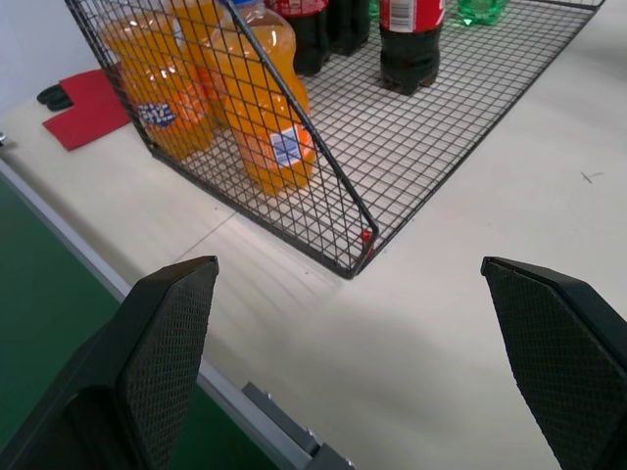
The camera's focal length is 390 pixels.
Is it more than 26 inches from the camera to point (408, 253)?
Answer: no
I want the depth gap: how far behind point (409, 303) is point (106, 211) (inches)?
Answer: Estimated 3.8 inches.
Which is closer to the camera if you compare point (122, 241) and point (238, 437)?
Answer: Point (238, 437) sits closer.
